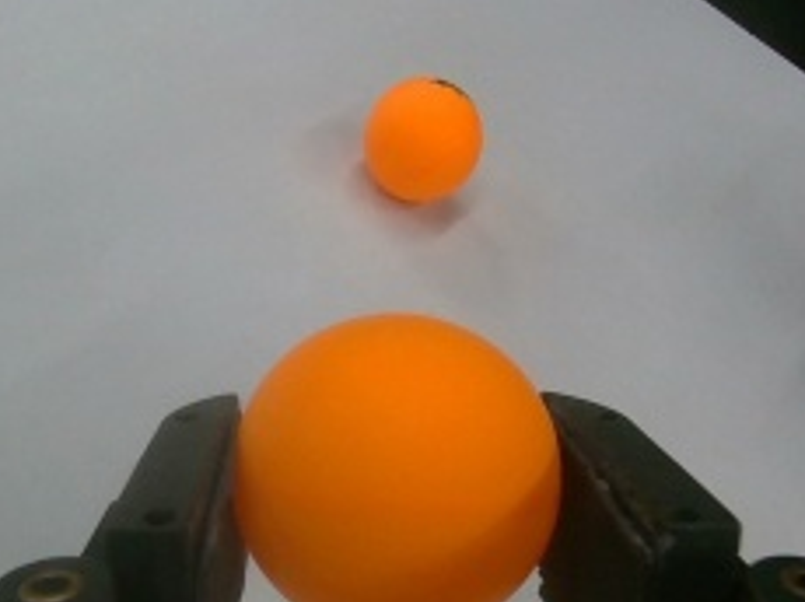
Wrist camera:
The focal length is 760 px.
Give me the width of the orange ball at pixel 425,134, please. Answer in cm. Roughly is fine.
4 cm
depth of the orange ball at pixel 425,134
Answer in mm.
241 mm
